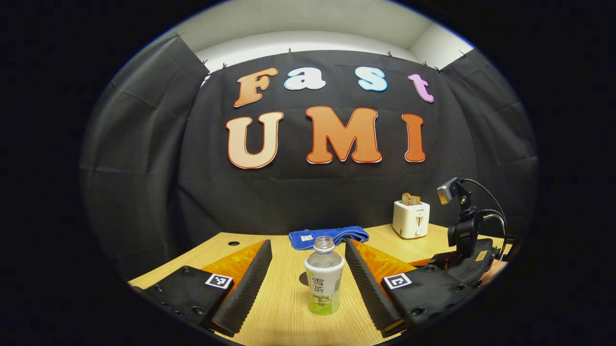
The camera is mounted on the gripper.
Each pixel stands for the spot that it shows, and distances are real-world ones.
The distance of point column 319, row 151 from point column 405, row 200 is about 46.4 cm.
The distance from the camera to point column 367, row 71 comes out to 67.5 cm.
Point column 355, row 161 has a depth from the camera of 67.1 cm.
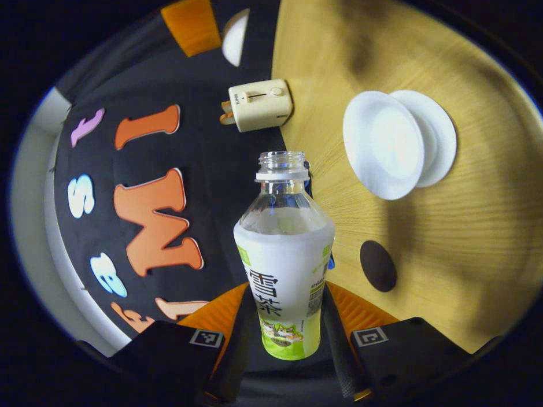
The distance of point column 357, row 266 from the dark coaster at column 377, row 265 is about 7.7 cm.
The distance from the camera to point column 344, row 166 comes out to 27.3 cm.
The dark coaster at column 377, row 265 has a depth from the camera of 23.4 cm.
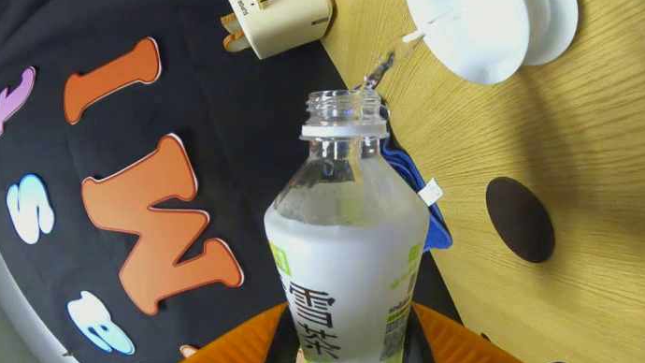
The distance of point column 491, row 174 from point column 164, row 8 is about 70.3 cm.
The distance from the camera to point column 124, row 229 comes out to 54.1 cm.
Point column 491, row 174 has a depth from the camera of 25.5 cm.
